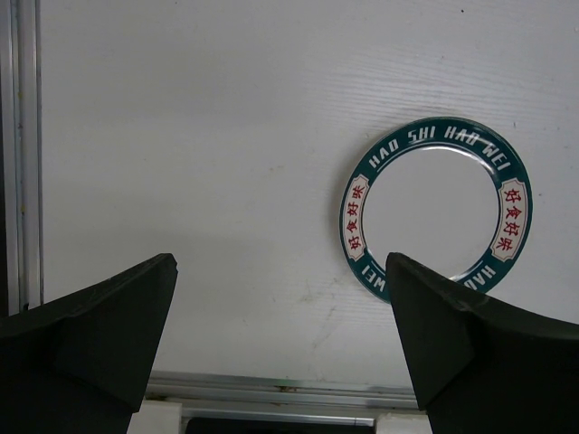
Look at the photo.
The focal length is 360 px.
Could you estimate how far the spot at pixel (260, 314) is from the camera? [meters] 0.341 meters
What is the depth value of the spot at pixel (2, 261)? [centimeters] 31.8 centimeters
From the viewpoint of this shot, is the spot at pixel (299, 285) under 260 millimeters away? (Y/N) N
